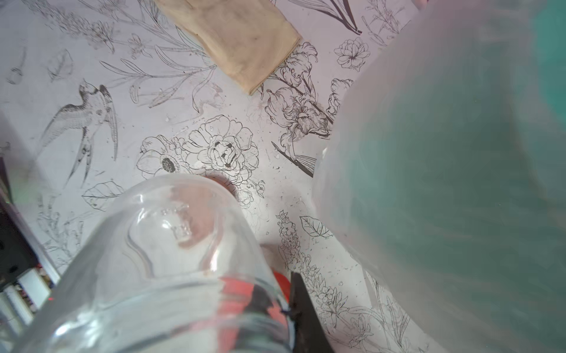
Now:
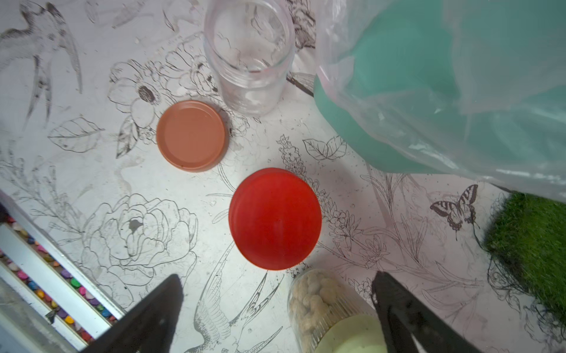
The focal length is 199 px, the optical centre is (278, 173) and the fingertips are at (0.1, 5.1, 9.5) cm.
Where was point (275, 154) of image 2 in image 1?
[273, 227]
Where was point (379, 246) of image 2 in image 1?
[363, 326]
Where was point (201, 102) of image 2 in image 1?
[213, 176]
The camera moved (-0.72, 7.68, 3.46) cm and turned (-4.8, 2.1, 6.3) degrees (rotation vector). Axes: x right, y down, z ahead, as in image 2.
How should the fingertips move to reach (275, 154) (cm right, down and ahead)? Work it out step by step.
Match in image 1: (273, 227)
Lens distortion: small, but non-square pixels can throw off triangulation
Depth by eye ≈ 27.3 cm
Right of the camera ≈ -0.3 cm
Down from the camera ≈ -2.4 cm
Offset = (right, down, depth) - fingertips = (-0.3, -2.4, 27.3) - (0.1, 5.1, 9.5) = (-0.4, -7.5, 17.8) cm
Between the fingers? no
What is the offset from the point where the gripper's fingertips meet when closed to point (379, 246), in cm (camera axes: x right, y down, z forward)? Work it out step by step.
Match in image 1: (363, 326)
Lens distortion: small, but non-square pixels can throw off triangulation
Depth by eye ≈ 28.8 cm
Right of the camera ≈ 14.7 cm
Down from the camera ≈ 10.0 cm
Offset = (right, down, depth) - fingertips = (14.7, 10.0, 28.8) - (0.1, 5.1, 9.5) = (14.6, 4.9, 19.3) cm
Between the fingers? no
